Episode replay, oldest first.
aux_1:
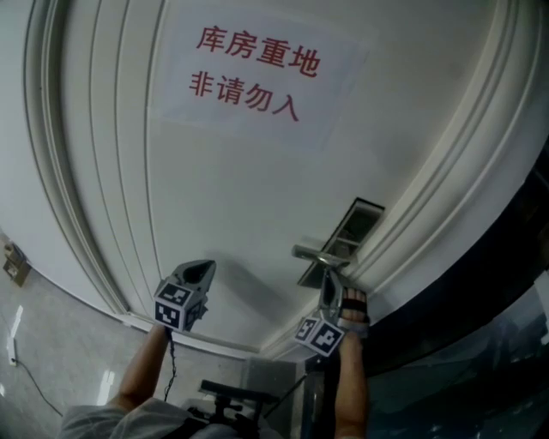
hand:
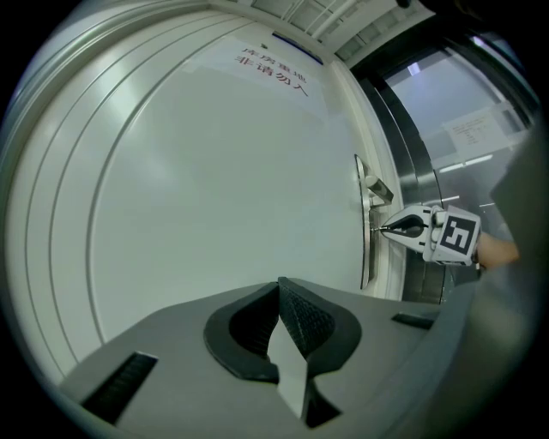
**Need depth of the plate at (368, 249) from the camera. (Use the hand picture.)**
approximately 26cm

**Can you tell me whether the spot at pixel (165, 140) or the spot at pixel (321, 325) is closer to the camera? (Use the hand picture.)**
the spot at pixel (321, 325)

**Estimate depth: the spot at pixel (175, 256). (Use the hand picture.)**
approximately 10cm

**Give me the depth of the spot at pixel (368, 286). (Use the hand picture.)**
approximately 25cm

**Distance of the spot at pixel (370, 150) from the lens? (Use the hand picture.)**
approximately 34cm

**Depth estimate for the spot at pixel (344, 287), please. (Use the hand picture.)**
approximately 21cm

